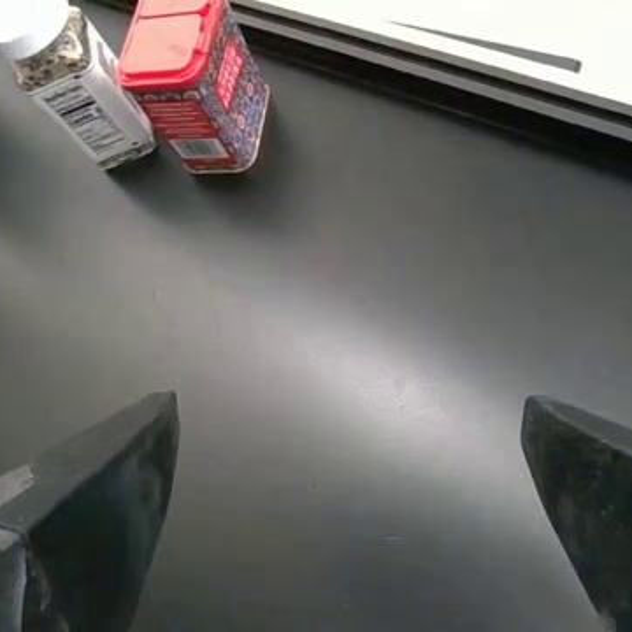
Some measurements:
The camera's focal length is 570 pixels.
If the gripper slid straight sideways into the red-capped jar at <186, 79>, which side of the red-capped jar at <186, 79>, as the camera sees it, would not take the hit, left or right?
left
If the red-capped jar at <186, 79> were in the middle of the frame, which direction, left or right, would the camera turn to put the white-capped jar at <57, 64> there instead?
left
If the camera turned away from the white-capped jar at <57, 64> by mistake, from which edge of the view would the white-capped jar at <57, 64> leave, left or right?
left
